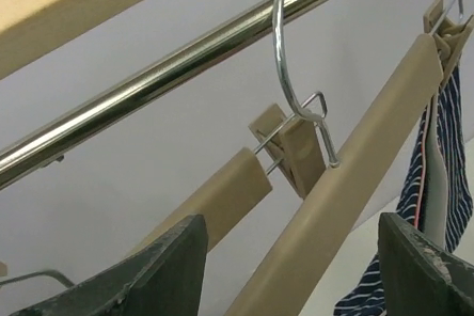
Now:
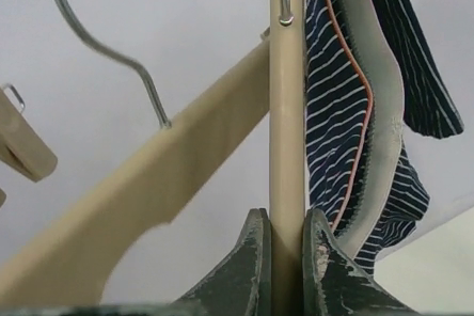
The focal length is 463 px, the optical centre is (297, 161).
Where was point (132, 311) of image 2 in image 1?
on the gripper
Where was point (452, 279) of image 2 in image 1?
hidden
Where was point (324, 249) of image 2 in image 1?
on the gripper
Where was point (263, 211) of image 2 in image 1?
on the gripper
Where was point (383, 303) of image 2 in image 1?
on the gripper
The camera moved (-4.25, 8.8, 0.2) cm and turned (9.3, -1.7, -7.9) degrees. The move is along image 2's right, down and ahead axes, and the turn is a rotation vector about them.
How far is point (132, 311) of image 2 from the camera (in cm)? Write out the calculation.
Match in image 1: it moves with the camera, so can't triangulate
Depth by eye ≈ 3.5 cm
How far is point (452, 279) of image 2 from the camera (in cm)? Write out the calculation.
Match in image 1: hidden, so can't triangulate
Depth by eye ≈ 66.5 cm
